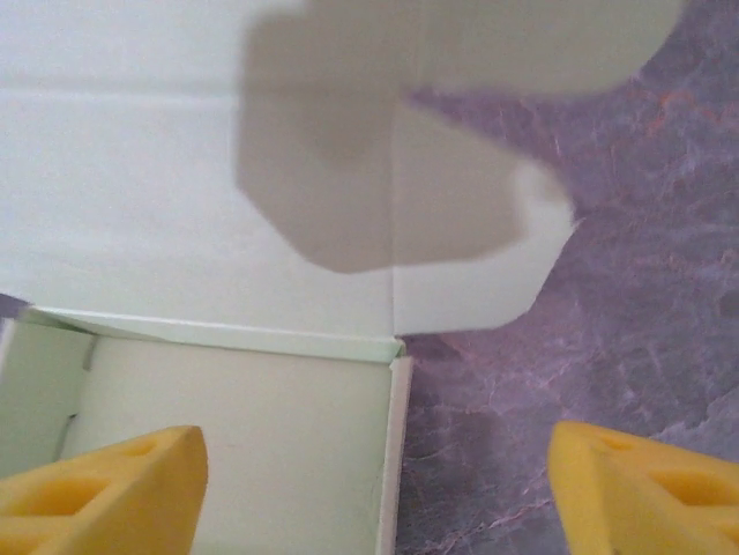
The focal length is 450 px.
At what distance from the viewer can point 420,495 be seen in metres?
0.18

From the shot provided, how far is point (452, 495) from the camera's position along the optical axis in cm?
17.9

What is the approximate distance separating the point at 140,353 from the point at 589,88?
9.88 inches

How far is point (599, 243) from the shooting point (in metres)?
0.20

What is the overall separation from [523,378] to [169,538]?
0.487 feet

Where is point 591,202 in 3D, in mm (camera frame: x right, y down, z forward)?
(101, -33, 208)

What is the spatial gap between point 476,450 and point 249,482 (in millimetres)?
94

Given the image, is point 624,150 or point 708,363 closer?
point 708,363

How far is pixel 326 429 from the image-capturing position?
0.19 m

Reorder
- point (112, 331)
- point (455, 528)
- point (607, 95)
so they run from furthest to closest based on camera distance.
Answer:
1. point (607, 95)
2. point (112, 331)
3. point (455, 528)

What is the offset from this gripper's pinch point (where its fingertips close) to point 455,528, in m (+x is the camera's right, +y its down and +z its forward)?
(0.032, 0.065, 0.082)

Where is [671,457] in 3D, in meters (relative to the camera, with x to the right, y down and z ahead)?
(0.049, 0.030, 0.073)

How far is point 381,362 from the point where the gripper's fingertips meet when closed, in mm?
99

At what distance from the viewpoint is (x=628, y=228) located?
0.669 ft

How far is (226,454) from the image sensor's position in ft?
0.62

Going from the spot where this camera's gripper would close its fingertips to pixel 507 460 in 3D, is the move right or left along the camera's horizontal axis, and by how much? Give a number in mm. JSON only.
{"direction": "right", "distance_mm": 53}

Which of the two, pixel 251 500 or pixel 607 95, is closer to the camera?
pixel 251 500

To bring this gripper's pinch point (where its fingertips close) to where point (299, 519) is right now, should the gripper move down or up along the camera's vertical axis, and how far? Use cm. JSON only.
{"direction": "down", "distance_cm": 6.3}

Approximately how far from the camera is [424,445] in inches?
7.28

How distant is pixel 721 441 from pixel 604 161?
0.421 feet

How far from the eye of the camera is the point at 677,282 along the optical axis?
0.20 metres

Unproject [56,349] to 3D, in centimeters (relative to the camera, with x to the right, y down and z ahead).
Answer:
(-13.2, 3.1, 18.5)

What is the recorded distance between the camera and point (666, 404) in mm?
183

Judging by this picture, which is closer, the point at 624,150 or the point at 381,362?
the point at 381,362

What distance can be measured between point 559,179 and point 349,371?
13.2 centimetres

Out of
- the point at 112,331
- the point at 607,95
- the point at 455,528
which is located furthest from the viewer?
the point at 607,95

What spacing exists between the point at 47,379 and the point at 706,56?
0.34 m
